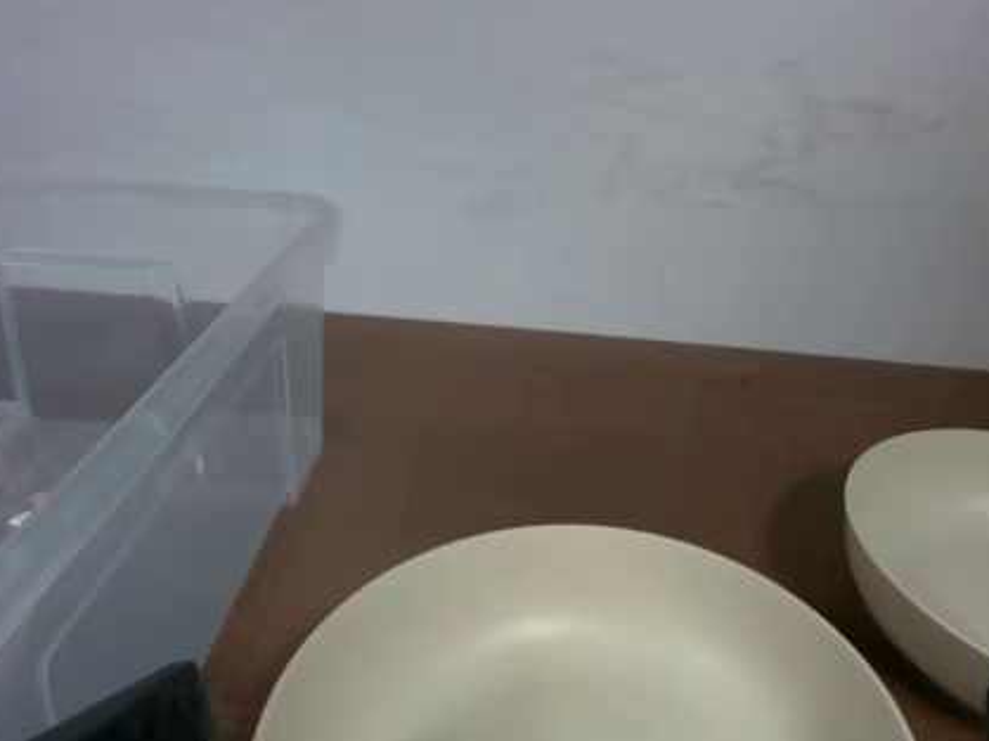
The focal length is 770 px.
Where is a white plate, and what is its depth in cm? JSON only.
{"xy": [571, 690], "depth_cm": 31.0}
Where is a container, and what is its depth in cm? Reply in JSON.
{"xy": [76, 320], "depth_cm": 43.0}
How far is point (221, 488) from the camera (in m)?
0.30
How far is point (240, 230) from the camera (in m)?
0.41
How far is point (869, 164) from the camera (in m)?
0.55
